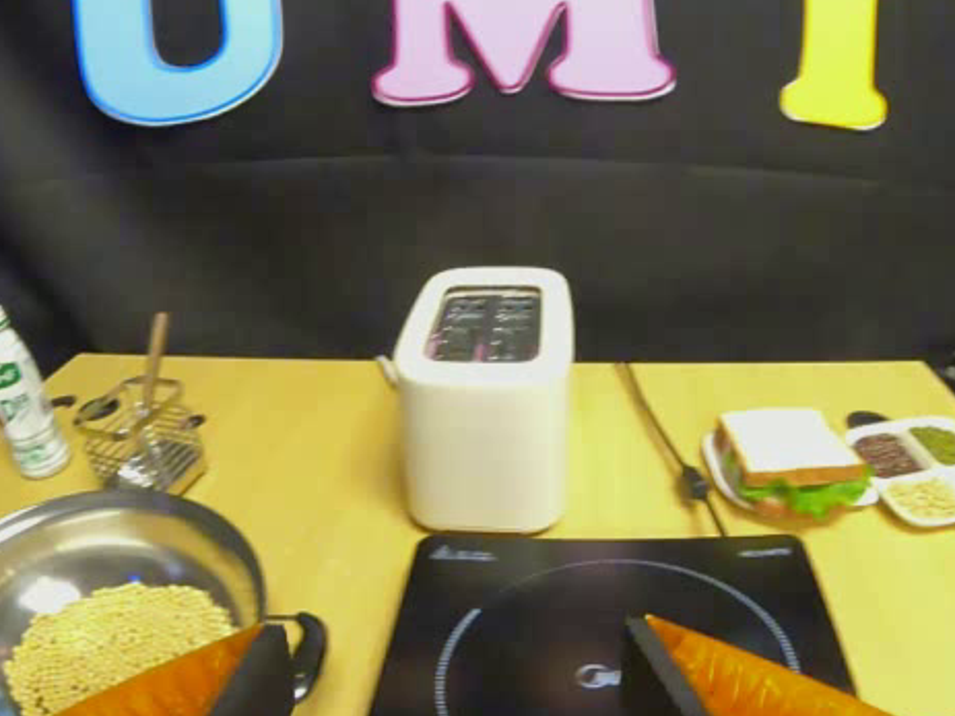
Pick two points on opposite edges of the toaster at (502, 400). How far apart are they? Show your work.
True size ≈ 12.2 cm
Endpoints: (399, 400), (572, 400)
Size in the image = 572 − 399 = 173 px
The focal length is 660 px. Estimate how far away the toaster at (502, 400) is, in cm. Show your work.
Distance from the camera = focal length × true size / size in the image = 660 × 12.2 / 173 = 46.5 cm
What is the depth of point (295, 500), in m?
0.571
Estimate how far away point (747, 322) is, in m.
0.887
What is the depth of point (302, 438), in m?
0.667
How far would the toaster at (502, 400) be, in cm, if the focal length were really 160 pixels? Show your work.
Distance from the camera = focal length × true size / size in the image = 160 × 12.2 / 173 = 11.3 cm
